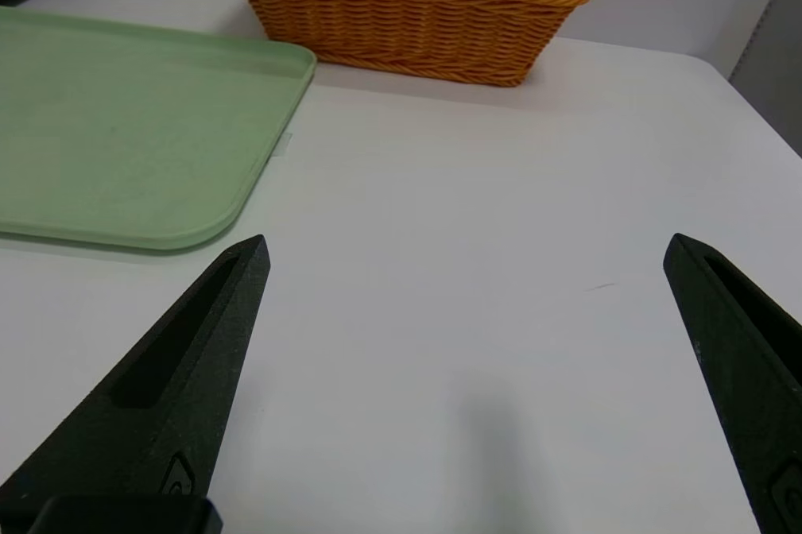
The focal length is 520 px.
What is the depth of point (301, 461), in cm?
18.7
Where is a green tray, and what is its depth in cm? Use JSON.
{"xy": [96, 125], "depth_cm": 33.4}
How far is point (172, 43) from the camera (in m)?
0.440
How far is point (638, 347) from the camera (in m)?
0.244
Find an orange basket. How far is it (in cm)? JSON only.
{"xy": [460, 32], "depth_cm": 41.1}
